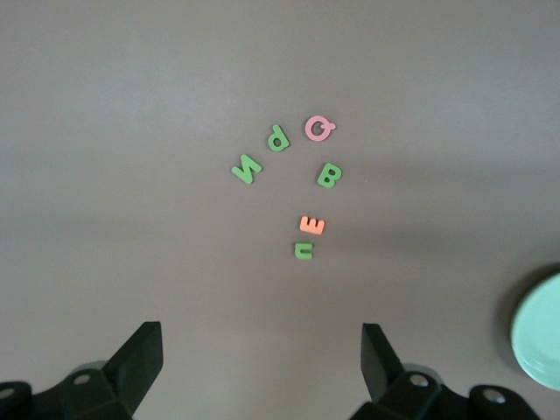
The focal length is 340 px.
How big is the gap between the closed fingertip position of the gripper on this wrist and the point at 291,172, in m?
0.324

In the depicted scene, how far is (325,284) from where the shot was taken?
0.502 m

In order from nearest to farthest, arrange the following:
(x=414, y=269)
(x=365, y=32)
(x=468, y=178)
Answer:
(x=365, y=32) → (x=468, y=178) → (x=414, y=269)

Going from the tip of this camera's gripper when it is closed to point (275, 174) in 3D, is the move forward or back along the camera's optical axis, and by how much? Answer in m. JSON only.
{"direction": "forward", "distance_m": 0.302}

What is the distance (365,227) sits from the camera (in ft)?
1.573

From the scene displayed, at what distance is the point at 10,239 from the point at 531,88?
75.6 cm

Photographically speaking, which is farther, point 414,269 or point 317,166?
point 414,269

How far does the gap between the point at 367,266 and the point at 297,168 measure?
175 millimetres

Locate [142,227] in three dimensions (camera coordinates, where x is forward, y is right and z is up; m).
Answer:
(0.492, -0.205, -0.021)

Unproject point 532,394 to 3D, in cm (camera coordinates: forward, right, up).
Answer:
(53.4, 39.5, -28.6)

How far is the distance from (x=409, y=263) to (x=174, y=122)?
1.258 ft

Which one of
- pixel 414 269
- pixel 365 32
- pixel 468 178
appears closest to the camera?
pixel 365 32

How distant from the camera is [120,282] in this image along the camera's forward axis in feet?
1.688

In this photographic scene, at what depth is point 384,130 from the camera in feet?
1.467

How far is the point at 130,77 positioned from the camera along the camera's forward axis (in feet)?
1.453

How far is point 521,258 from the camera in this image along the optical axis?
48.2cm

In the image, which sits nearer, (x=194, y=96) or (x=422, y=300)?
(x=194, y=96)

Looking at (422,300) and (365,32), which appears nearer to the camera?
(365,32)

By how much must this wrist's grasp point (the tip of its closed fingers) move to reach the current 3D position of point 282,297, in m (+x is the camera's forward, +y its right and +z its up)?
(0.346, 0.009, -0.064)

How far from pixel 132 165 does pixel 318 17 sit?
0.314 metres

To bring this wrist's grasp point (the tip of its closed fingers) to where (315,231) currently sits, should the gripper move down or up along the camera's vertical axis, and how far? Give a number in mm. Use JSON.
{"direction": "up", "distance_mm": 37}

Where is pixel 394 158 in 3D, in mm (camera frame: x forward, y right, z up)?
(455, 150, 74)

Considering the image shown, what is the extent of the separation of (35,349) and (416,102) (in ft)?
2.270

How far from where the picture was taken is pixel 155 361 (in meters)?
0.145

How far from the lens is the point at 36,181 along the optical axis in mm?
481

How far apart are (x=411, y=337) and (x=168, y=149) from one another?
1.490 feet

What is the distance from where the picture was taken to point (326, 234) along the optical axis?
48.4 cm
